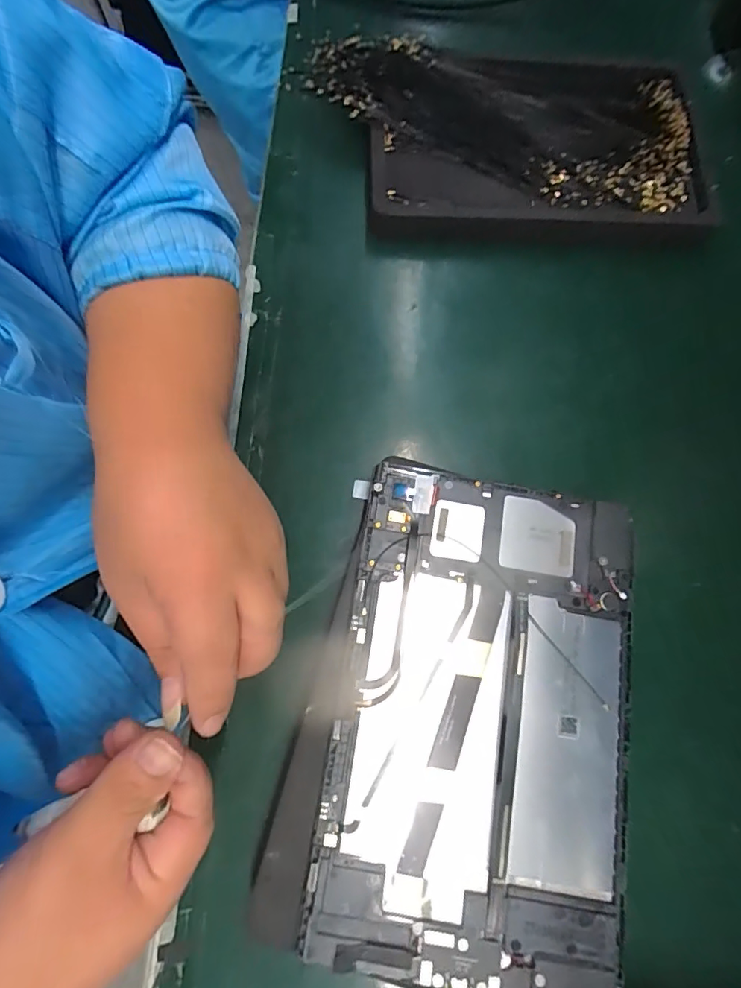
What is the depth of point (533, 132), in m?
0.342
